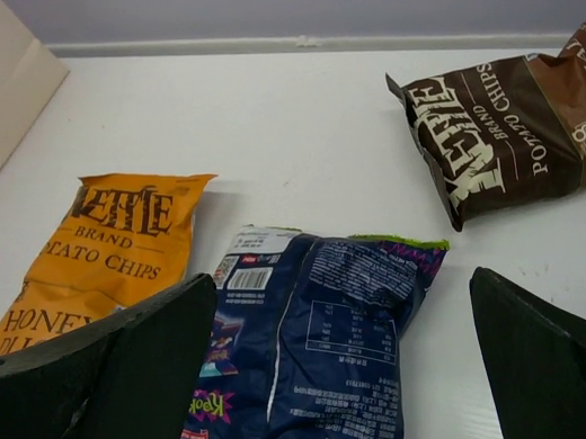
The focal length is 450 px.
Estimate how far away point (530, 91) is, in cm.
37.8
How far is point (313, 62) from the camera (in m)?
0.533
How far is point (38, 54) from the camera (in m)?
0.563
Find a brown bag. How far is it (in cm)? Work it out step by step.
Pixel: (548, 118)
Opposite edges: (538, 54), (584, 189)
Apparent size = sqrt((584 - 538)^2 + (189 - 54)^2) = 143 px
Physical size ≈ 12.3 cm
Distance from the camera = focal length * physical size / apparent size = 450 * 12.3 / 143 = 38.7 cm
